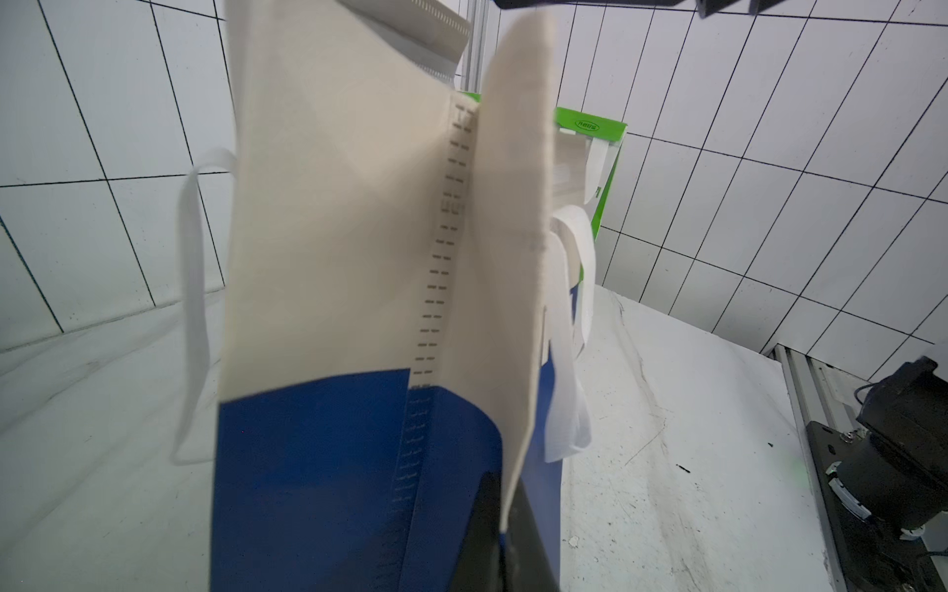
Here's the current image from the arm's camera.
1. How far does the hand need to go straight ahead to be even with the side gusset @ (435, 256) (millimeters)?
25
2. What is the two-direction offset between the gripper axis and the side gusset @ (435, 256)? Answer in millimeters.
15 to the left, then 56 up
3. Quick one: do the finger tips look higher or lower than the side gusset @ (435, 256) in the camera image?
lower
